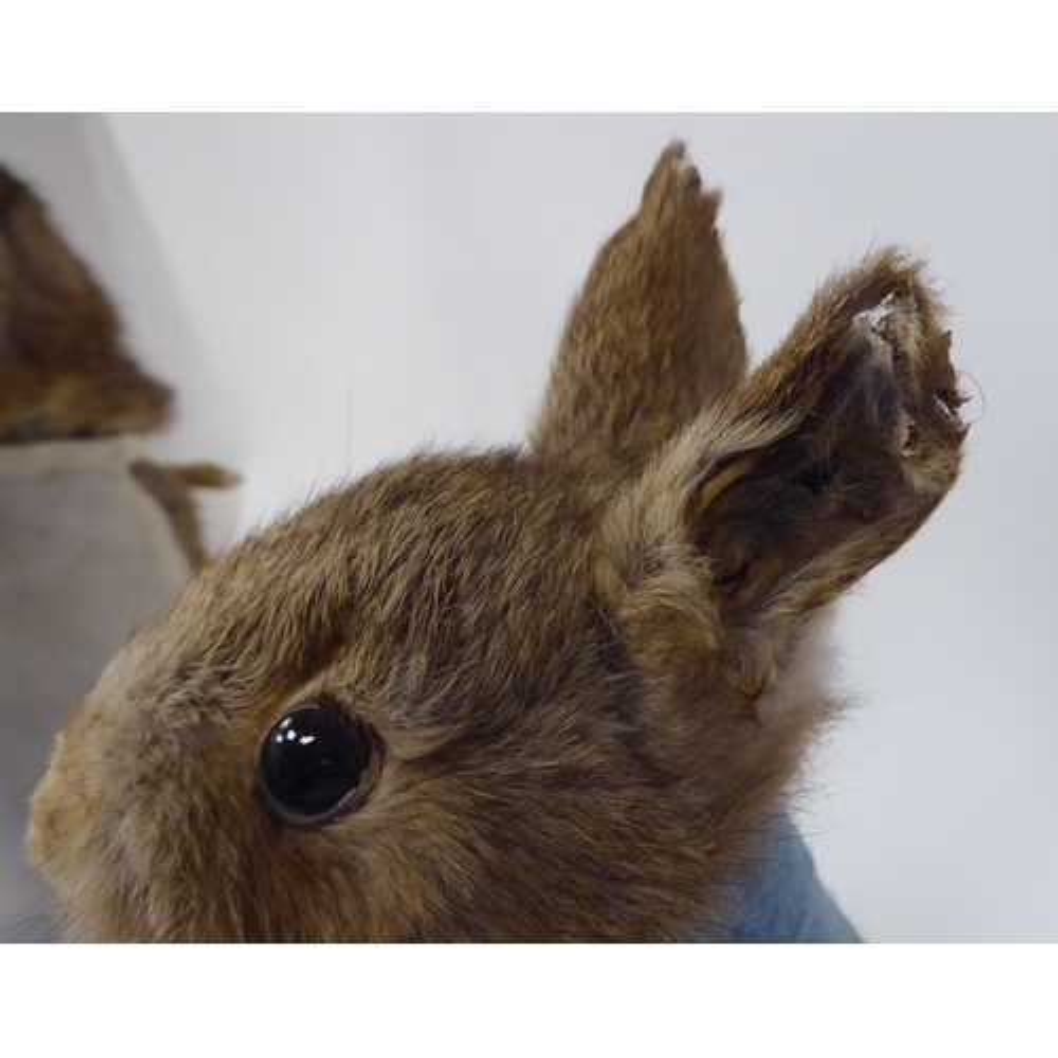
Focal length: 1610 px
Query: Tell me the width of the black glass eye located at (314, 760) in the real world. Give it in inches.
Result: 0.4 in.
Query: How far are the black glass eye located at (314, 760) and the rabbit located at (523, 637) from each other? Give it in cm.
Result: 2.4 cm.
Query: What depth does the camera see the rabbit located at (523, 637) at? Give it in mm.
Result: 159 mm.
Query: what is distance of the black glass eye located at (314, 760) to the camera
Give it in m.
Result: 0.157 m.
